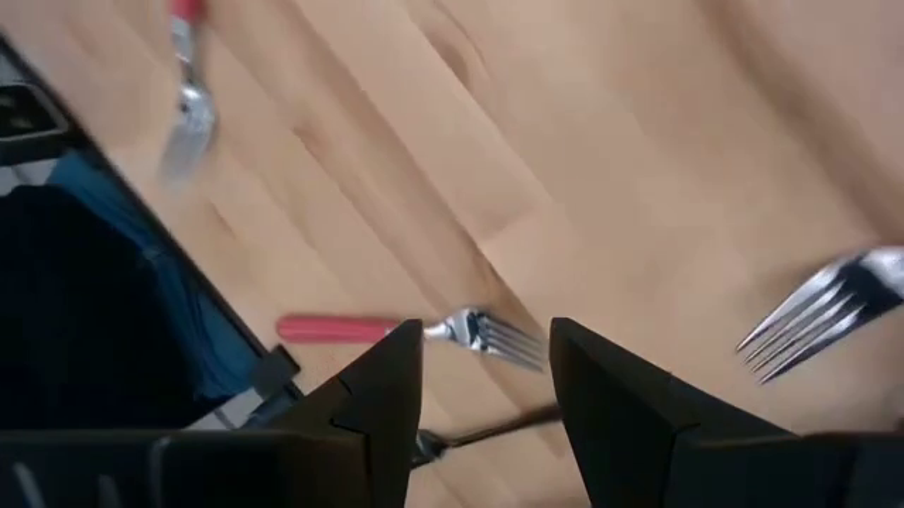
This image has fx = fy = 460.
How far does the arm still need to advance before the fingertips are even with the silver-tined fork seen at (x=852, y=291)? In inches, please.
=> roughly 2.2 in
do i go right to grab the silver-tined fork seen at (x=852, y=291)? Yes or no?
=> yes
